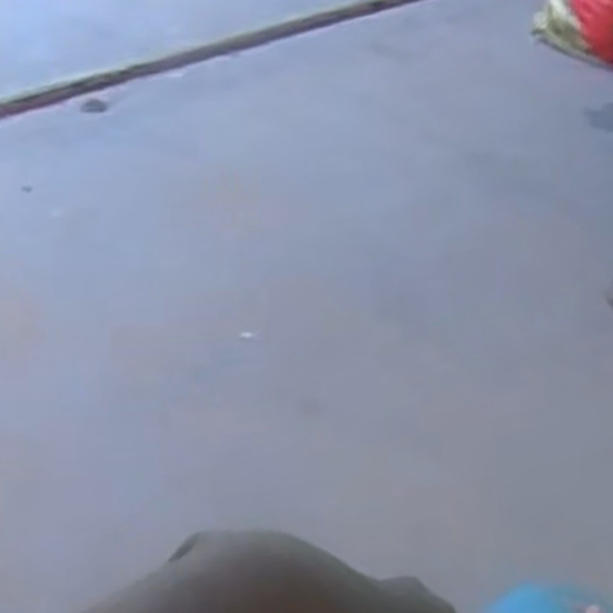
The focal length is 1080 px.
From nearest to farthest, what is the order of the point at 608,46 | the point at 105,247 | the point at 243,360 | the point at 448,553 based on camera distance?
the point at 448,553 < the point at 243,360 < the point at 105,247 < the point at 608,46

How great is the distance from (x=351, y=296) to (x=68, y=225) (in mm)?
390

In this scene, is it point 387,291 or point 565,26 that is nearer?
point 387,291

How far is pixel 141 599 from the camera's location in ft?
1.421

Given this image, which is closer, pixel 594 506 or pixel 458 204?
pixel 594 506

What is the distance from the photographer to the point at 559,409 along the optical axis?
1170 mm

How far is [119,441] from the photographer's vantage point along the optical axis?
1127 mm

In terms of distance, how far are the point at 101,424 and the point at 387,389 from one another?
1.034ft

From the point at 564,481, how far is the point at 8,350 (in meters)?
0.625

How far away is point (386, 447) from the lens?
1.155 m

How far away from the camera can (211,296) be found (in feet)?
4.312

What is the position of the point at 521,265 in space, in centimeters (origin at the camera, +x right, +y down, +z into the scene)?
(27.2, -5.1, 135.6)

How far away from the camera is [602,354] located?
4.081 ft

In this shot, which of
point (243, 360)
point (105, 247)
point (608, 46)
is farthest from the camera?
point (608, 46)

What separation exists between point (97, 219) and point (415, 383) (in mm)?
495

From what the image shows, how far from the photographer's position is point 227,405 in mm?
1183

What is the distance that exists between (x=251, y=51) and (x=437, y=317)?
2.593 feet

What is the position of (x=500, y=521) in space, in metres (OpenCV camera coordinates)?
(0.197, 0.218, 1.076)

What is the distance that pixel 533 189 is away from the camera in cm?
154.2

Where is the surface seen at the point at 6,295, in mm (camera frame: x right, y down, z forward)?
(-351, -12, 1283)

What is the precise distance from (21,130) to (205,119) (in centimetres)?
27.5

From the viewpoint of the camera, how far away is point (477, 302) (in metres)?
1.297

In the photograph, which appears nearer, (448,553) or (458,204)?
(448,553)
